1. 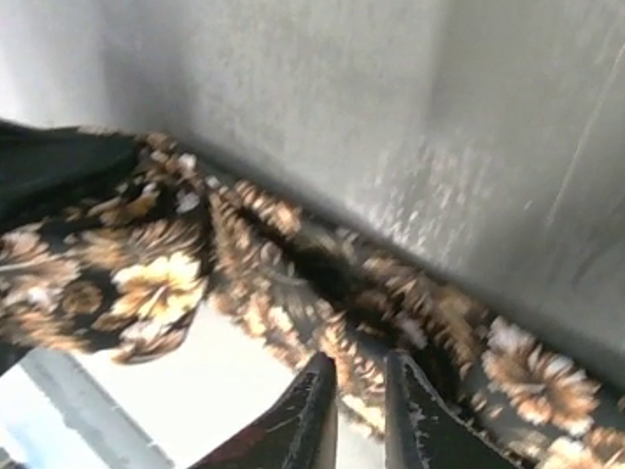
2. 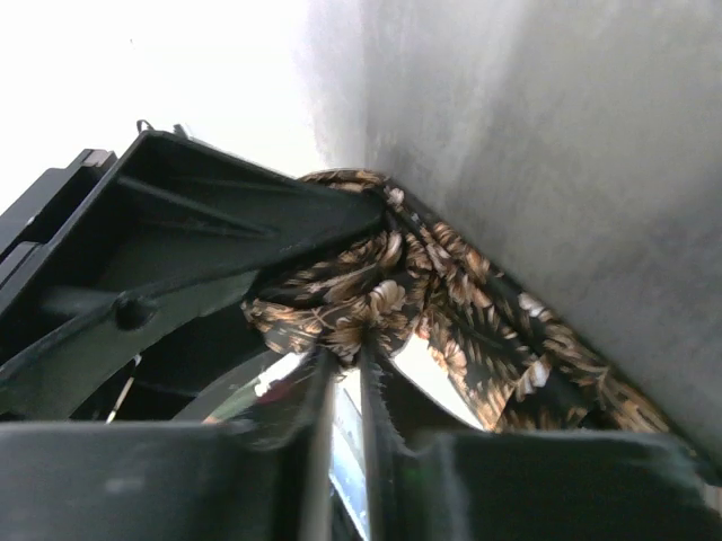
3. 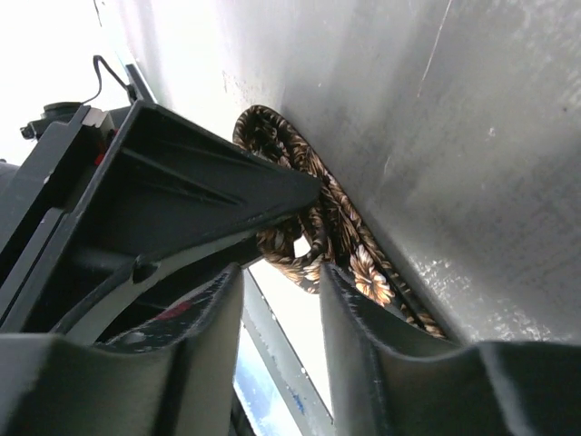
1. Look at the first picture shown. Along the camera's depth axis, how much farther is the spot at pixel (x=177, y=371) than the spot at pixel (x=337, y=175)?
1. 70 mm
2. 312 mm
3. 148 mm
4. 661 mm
3.
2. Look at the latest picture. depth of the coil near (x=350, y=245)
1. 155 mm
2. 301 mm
1.
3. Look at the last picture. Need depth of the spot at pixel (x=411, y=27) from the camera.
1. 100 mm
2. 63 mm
1.
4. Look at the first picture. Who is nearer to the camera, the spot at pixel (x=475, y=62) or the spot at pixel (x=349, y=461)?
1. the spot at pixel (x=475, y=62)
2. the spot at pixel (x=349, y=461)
1.
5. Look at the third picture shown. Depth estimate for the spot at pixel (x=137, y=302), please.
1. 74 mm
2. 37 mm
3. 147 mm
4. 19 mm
3.
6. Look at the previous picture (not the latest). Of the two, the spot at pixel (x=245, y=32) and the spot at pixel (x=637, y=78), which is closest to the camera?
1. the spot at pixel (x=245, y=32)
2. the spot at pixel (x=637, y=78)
2.
